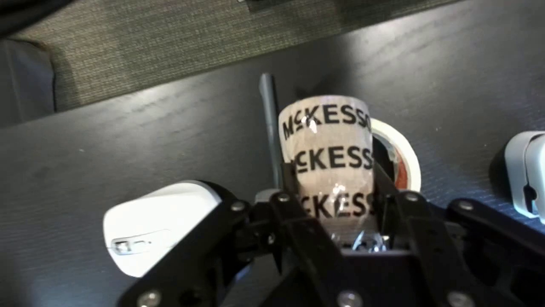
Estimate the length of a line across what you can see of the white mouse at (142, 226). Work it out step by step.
Actual size ≈ 7.5 cm
Opposite edges: (111, 256), (190, 182)
Apparent size = √((190 - 111)² + (256 - 182)²) = 108 px
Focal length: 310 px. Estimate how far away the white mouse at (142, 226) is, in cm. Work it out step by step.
Depth = focal length × actual size / apparent size = 310 × 7.5 / 108 = 21.5 cm
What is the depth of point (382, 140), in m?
0.211
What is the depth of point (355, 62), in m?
0.239
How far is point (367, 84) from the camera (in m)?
0.240
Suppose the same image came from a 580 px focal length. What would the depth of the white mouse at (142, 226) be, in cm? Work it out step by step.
Depth = focal length × actual size / apparent size = 580 × 7.5 / 108 = 40.3 cm
